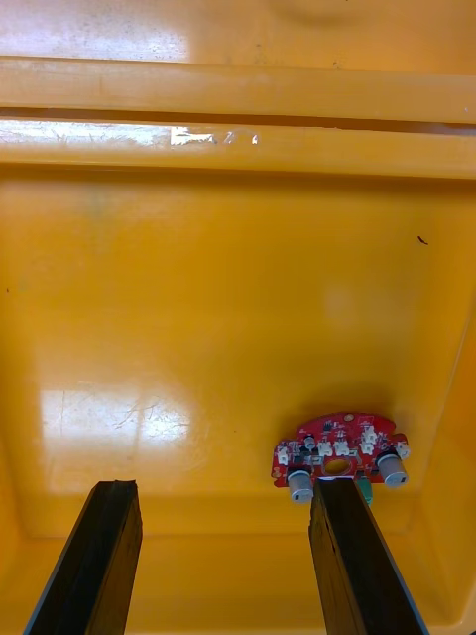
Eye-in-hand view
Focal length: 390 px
The circuit board at pixel (340, 458) and point (57, 499): distance, in m?
=> 0.203 m
Range to the circuit board at pixel (340, 458), in m?
=> 0.259 m
Find the depth of point (323, 87). In m, please.
=> 0.136 m
Give the depth of point (192, 490) relative to the camera. In m, please.
=> 0.281 m
In this picture, how far from the camera is point (447, 59), in m?
=> 0.189 m
how far is point (305, 266) from point (170, 395) in real life
In m, please.
=> 0.118 m
Relative to the camera, is point (57, 499) farther off than point (305, 266)? Reply YES or NO.
=> YES
